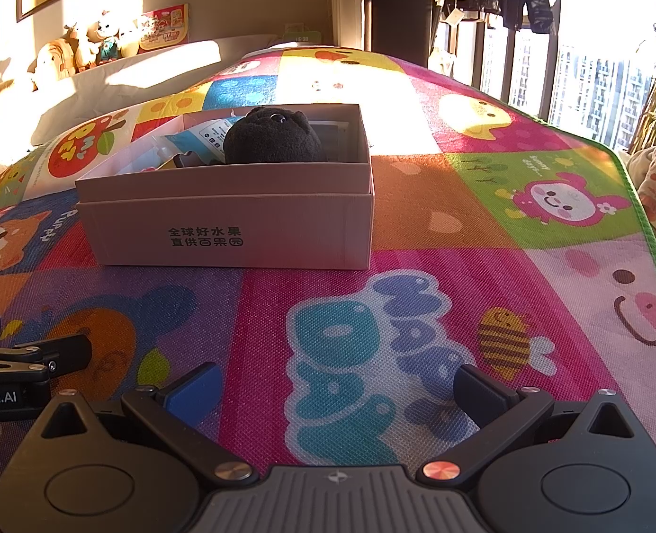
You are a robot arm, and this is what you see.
Operator: How far is the cartoon play mat at pixel <498, 229> from where the picture was taken?
Robot: around 264 millimeters
Operator: What's the z-distance of the blue packet at pixel <205, 137> from the camera?
Robot: around 255 millimeters
Operator: Find the distance between the black plush toy at pixel <274, 137> and the camera.
Robot: around 215 millimeters
